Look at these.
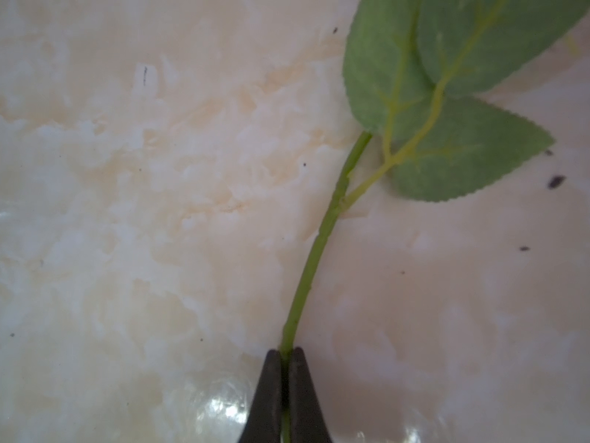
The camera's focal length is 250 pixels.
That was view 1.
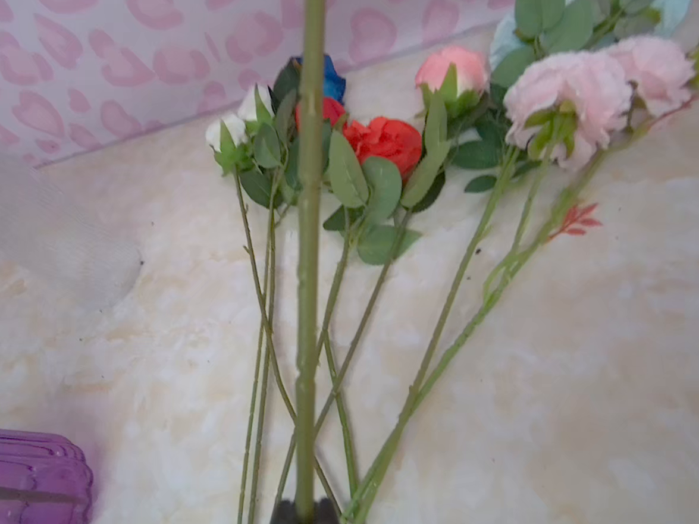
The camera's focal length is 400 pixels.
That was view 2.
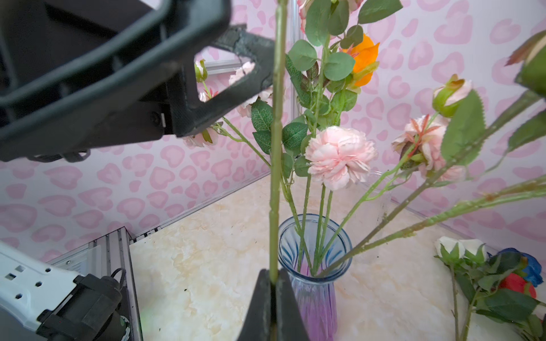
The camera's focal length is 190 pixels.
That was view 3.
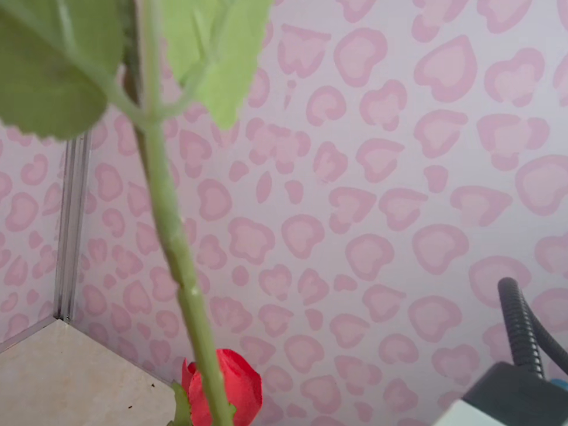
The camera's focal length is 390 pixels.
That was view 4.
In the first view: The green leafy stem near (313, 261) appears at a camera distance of 9.8 cm.
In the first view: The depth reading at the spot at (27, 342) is 11.5 cm.
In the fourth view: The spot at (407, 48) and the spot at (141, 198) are 50.3 cm apart.
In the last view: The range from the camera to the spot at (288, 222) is 67.0 cm.
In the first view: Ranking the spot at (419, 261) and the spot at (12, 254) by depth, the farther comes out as the spot at (12, 254).
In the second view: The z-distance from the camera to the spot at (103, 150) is 57.0 cm.
